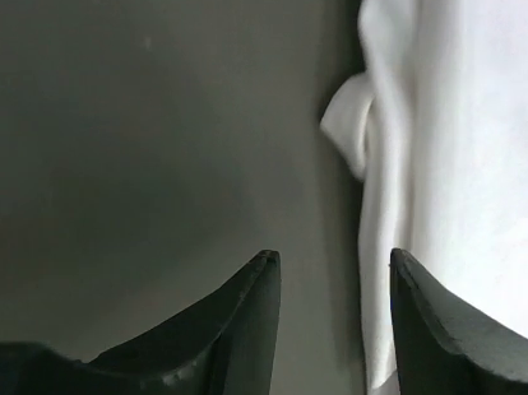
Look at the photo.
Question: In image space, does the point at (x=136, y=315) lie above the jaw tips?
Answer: no

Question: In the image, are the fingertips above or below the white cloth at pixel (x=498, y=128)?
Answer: below

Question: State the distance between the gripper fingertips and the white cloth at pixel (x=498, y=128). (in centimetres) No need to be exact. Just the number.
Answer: 9

